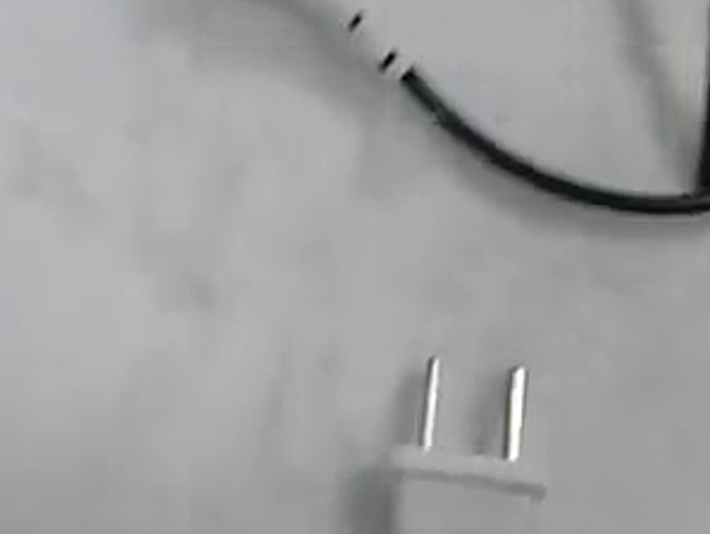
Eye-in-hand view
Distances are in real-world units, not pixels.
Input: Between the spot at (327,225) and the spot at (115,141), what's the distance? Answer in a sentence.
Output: The real-world distance between the spot at (327,225) and the spot at (115,141) is approximately 35 millimetres.
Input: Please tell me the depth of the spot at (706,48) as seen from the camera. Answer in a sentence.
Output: The spot at (706,48) has a depth from the camera of 176 millimetres.
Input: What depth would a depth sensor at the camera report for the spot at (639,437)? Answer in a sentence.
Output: Seen from the camera, the spot at (639,437) lies at a depth of 164 millimetres.
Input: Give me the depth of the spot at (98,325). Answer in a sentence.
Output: The estimated depth of the spot at (98,325) from the camera is 164 millimetres.
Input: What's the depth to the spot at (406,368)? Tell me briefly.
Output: The depth at the spot at (406,368) is 165 millimetres.
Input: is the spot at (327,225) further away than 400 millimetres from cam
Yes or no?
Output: no
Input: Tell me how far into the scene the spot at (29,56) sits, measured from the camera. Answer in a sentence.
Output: In this image, the depth of the spot at (29,56) is roughly 172 millimetres.
